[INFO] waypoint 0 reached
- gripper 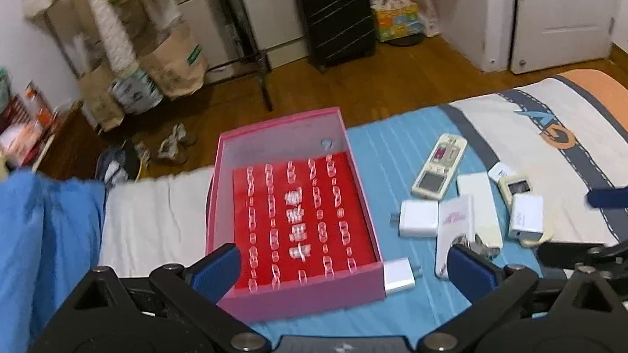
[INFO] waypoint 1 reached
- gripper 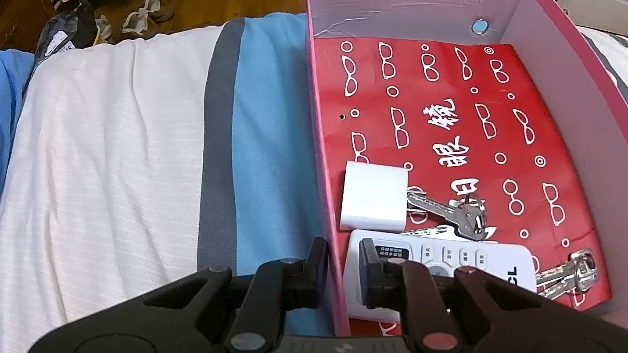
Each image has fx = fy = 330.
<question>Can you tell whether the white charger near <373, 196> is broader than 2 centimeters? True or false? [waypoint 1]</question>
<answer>true</answer>
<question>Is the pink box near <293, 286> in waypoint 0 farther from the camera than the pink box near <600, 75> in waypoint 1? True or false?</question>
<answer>true</answer>
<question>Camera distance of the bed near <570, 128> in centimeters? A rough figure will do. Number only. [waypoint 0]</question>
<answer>55</answer>
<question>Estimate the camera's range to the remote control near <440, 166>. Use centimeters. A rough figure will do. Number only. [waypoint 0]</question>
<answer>54</answer>
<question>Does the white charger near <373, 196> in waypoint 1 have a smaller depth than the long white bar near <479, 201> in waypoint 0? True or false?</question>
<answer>true</answer>
